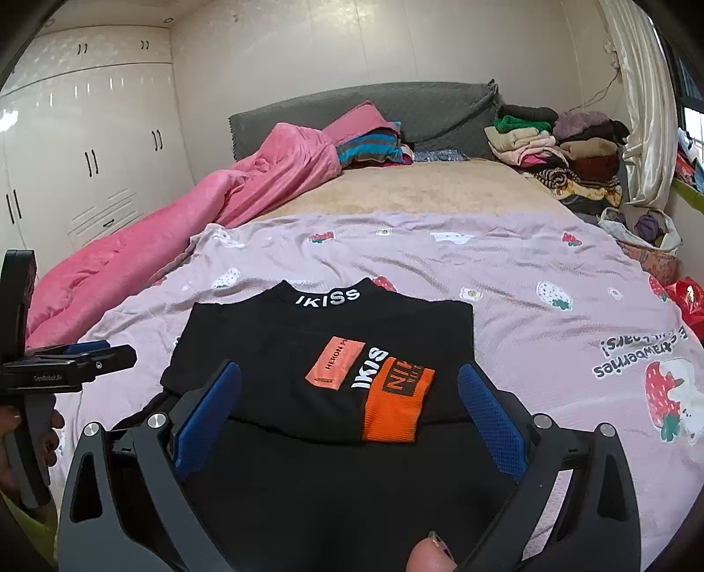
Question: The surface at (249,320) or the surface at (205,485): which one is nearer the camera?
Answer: The surface at (205,485).

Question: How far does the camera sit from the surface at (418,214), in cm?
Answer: 63.8 centimeters.

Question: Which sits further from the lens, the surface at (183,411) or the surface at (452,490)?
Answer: The surface at (452,490).

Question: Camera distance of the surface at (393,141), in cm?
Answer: 148.5 centimeters.

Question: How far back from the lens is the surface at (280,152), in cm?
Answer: 121.8 centimeters.

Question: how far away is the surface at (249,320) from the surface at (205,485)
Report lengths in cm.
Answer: 23.6 centimeters.

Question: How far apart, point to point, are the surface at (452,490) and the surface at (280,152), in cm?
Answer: 142.7 centimeters.

